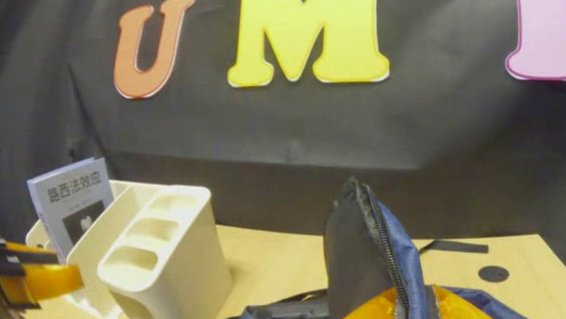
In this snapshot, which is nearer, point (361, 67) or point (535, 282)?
point (535, 282)

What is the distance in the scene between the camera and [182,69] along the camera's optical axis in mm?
789

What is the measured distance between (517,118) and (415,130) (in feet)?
0.623

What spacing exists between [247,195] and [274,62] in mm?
331

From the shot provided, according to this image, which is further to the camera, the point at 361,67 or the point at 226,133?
the point at 226,133

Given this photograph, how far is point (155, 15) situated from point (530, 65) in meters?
0.917

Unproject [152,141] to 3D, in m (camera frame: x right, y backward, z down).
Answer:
(-0.368, -0.856, -0.055)

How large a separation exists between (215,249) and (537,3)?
0.715 m

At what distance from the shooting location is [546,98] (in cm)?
42.5

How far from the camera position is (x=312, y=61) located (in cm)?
63.6

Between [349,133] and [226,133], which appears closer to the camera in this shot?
[349,133]

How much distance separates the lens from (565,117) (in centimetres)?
41.8

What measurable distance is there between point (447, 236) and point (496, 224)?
0.357ft

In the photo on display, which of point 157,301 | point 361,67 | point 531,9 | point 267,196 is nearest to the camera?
point 157,301

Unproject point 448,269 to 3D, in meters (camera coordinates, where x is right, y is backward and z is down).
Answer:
(0.284, -0.506, 0.228)

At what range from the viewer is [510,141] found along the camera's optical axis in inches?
19.01

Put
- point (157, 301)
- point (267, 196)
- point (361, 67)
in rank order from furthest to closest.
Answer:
point (267, 196) → point (361, 67) → point (157, 301)

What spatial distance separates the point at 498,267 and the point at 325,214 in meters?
0.370

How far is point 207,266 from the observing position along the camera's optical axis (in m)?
0.472

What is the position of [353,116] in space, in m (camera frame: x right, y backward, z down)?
(0.131, -0.609, -0.092)

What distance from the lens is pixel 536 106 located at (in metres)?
0.438

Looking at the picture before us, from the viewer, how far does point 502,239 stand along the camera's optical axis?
559mm

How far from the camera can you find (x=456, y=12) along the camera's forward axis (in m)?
0.479
